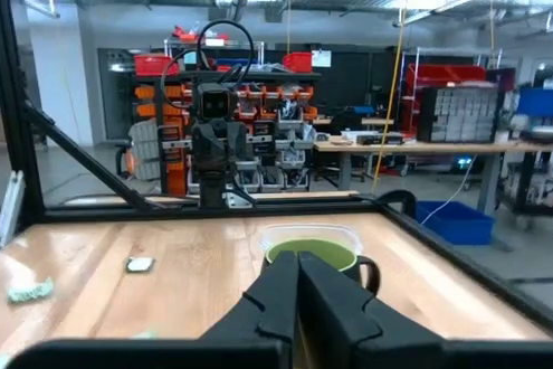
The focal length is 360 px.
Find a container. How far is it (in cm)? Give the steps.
Location: (297, 60)
Edges: (283, 62), (311, 62)
Span in the image = 311 - 283 = 28 px
Physical span: about 17.8 cm
Depth = focal length * physical span / span in the image = 360 * 17.8 / 28 = 228.9 cm
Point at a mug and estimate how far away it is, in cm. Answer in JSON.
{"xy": [337, 256], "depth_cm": 35.3}
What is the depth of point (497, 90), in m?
2.374
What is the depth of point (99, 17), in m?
4.798
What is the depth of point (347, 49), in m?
4.542
